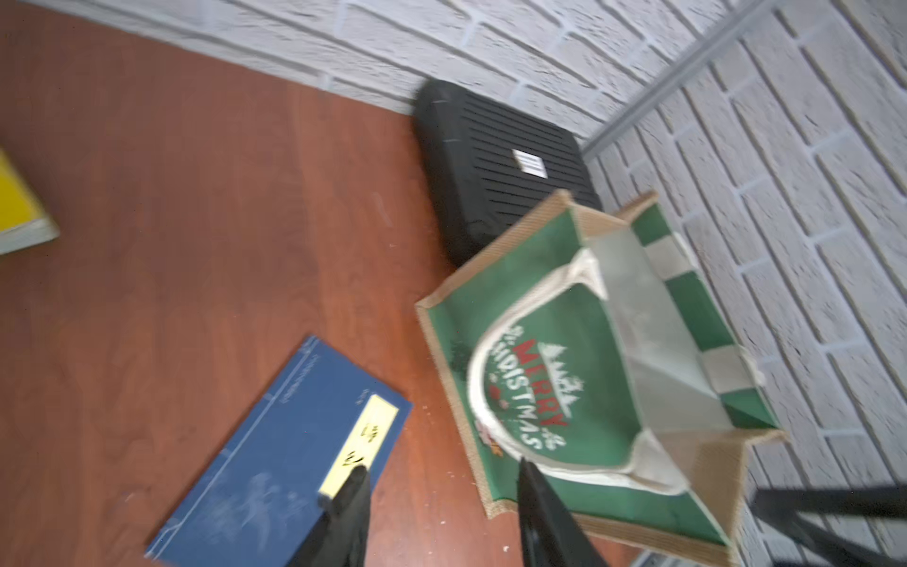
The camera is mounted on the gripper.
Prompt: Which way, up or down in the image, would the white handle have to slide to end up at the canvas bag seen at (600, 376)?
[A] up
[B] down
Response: [A]

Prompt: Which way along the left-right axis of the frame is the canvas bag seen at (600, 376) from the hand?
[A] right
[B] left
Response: [A]

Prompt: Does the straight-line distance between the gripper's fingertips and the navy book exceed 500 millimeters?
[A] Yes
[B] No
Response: [B]

